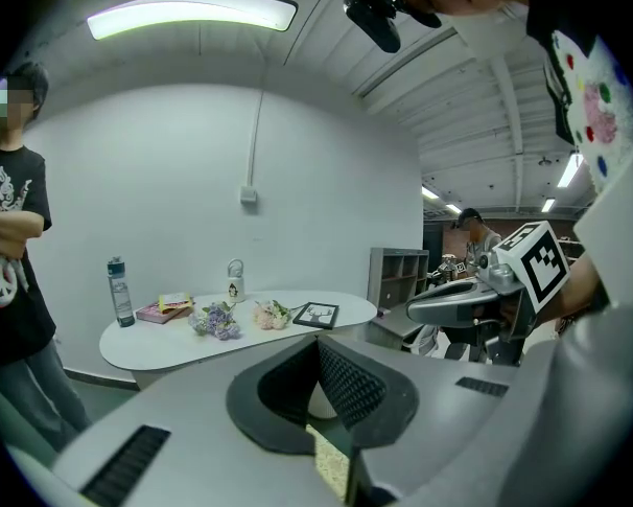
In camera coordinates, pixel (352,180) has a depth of 1.2 m.
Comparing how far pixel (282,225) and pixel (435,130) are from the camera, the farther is pixel (435,130).
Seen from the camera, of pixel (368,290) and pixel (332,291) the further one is pixel (368,290).
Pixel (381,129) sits 1.3 m from the camera.
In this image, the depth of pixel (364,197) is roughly 1.2 m.
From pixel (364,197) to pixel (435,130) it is 1.7 m.
